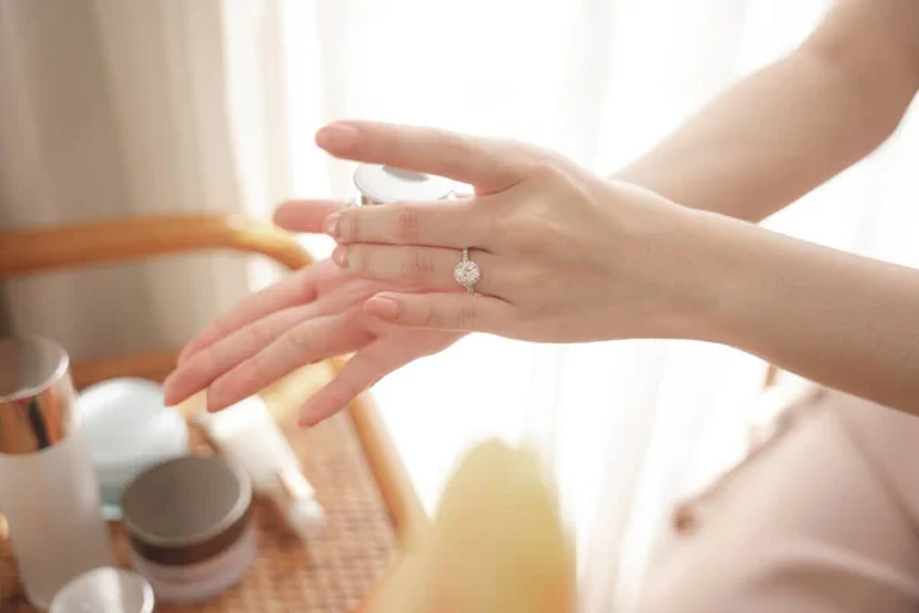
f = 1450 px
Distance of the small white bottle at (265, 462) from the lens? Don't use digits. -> thirty inches
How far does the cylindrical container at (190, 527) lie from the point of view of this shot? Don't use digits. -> twenty-eight inches
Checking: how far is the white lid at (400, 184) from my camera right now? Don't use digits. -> twenty-five inches
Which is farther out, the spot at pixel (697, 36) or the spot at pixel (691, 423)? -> the spot at pixel (691, 423)
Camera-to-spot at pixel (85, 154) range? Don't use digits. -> thirty-five inches
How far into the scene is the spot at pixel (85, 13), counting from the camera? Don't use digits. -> thirty-three inches
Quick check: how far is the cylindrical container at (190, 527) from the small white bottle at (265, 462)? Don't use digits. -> three inches
